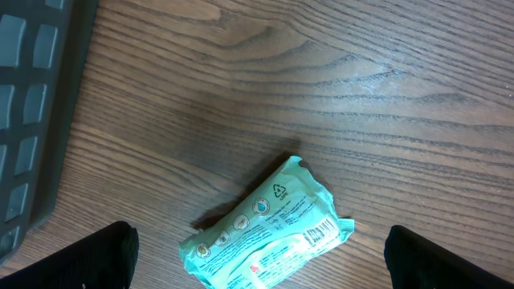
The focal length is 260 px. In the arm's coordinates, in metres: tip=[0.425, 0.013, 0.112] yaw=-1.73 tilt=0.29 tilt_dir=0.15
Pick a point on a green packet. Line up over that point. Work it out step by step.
Green packet: pixel (283, 227)
Going straight down, the gripper lands at: (270, 160)
Offset right in the image ≈ 0.011 m
Offset up in the image ≈ -0.044 m
Image right, in the arm's axes = (cos(yaw), sin(yaw)) = (cos(-1.73), sin(-1.73)) = (-0.159, -0.987)
Image up, in the arm's axes = (-sin(yaw), cos(yaw)) = (0.987, -0.159)
Move = offset right × image right + offset up × image up = 0.011 × (-0.159, -0.987) + (-0.044) × (0.987, -0.159) = (-0.045, -0.004) m
Target = tip + move = (0.425, 0.013) + (-0.045, -0.004) = (0.380, 0.009) m
Distance to move = √((-0.045)² + (-0.004)²) = 0.045 m
Lined up before moving (within 0.02 m)? 0.045 ≥ 0.02, so no
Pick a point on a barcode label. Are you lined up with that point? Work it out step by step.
Barcode label: pixel (324, 233)
Going straight down, the gripper lands at: (270, 160)
Offset right in the image ≈ 0.042 m
Offset up in the image ≈ -0.050 m
Image right, in the arm's axes = (cos(yaw), sin(yaw)) = (cos(-1.73), sin(-1.73)) = (-0.159, -0.987)
Image up, in the arm's axes = (-sin(yaw), cos(yaw)) = (0.987, -0.159)
Move = offset right × image right + offset up × image up = 0.042 × (-0.159, -0.987) + (-0.050) × (0.987, -0.159) = (-0.056, -0.034) m
Target = tip + move = (0.425, 0.013) + (-0.056, -0.034) = (0.369, -0.021) m
Distance to move = √((-0.056)² + (-0.034)²) = 0.066 m
Lined up (within 0.02 m)? 0.066 ≥ 0.02, so no
